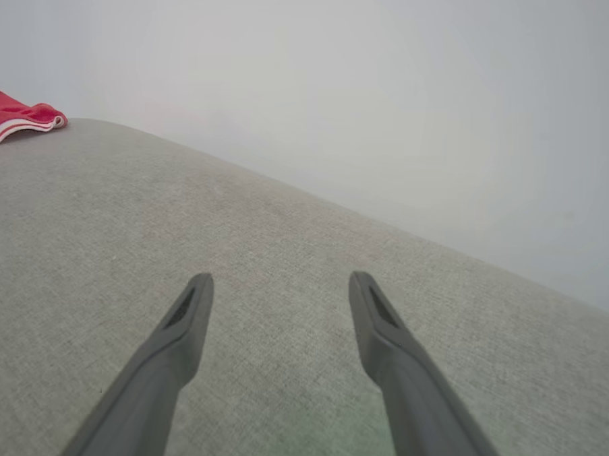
lens-to-pale wall @ <382, 84> distance: 15 inches
point <65, 269> depth: 7 inches
point <402, 357> distance from lens: 3 inches
farthest of point <78, 206> and point <593, 62>: point <593, 62>
